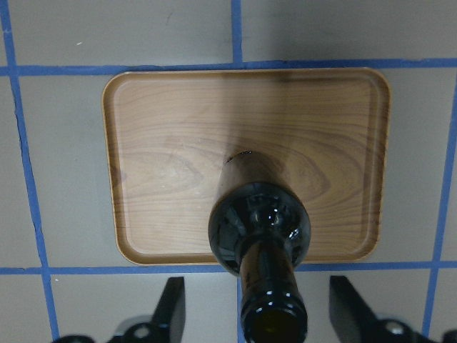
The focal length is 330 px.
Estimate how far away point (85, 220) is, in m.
0.394
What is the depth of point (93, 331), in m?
0.431
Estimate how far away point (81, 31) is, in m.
0.346
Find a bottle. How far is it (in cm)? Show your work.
Position in the image: (259, 232)
Edge pixels: (211, 247), (307, 247)
Size in the image = 307 - 211 = 96 px
Actual size: about 6.3 cm
Depth = focal length * actual size / size in the image = 330 * 6.3 / 96 = 21.7 cm
